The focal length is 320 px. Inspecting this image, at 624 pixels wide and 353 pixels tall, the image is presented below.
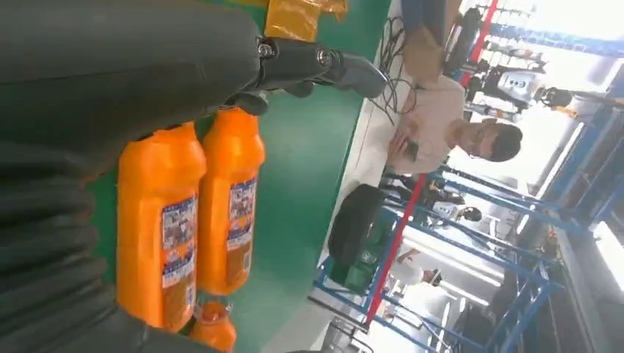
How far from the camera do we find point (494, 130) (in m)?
1.30

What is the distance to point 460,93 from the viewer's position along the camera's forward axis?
1.52m

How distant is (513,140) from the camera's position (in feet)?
4.14

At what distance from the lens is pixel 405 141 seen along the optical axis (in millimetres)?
1476

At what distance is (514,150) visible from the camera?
1.27 metres

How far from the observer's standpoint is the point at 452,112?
5.012 feet

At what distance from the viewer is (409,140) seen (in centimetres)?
149.7

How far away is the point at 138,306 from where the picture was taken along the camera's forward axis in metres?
0.33
